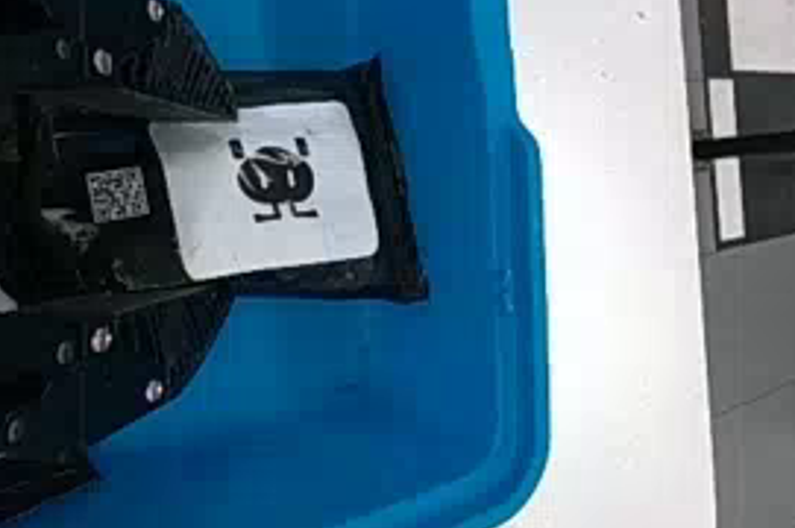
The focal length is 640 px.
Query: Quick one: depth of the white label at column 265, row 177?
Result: Approximately 193 millimetres.
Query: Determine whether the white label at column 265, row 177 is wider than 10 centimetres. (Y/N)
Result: N.
